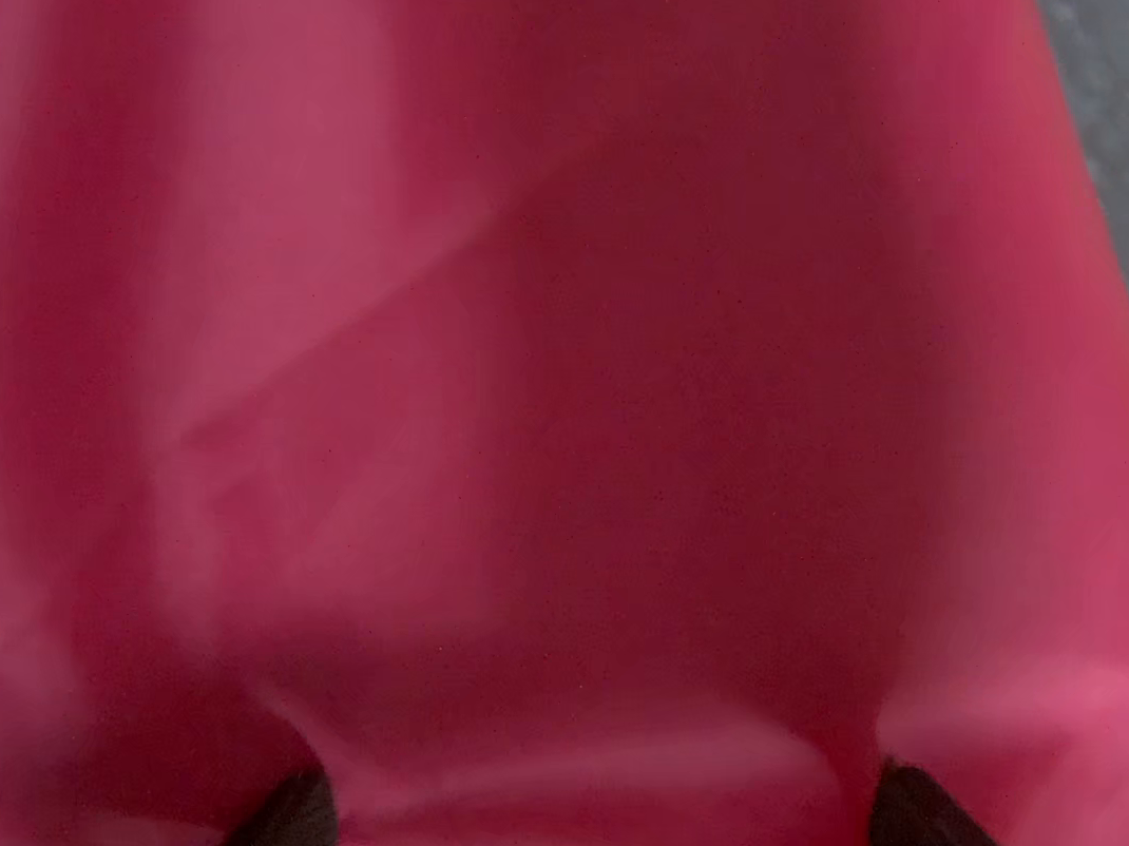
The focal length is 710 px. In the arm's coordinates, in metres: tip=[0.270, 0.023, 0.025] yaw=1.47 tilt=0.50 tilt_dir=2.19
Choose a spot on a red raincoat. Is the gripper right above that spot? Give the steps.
Red raincoat: at (476, 216)
Going straight down, the gripper lands at: (563, 735)
Gap right in the image ≈ -0.011 m
Gap up in the image ≈ 0.073 m
Image right, in the arm's axes = (cos(yaw), sin(yaw)) = (cos(1.47), sin(1.47)) = (0.101, 0.995)
Image up, in the arm's axes = (-sin(yaw), cos(yaw)) = (-0.995, 0.101)
Move = gap right × image right + gap up × image up = -0.011 × (0.101, 0.995) + 0.073 × (-0.995, 0.101) = (-0.074, -0.004) m
Goal = tip + move = (0.270, 0.023) + (-0.074, -0.004) = (0.196, 0.019) m
Distance to move = √((-0.074)² + (-0.004)²) = 0.074 m
Lined up (within 0.02 m)? 0.074 ≥ 0.02, so no
